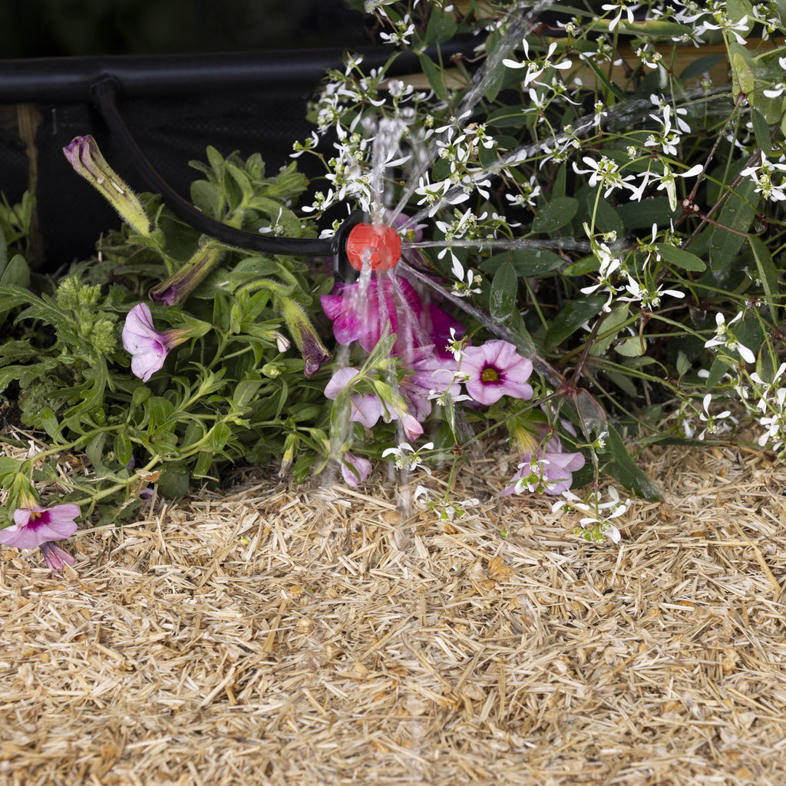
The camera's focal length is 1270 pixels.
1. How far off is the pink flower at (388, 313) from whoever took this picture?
439 mm
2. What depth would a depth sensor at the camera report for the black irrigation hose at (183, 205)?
457 mm
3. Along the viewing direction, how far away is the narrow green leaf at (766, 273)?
409 mm
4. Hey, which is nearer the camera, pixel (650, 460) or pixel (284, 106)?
pixel (650, 460)
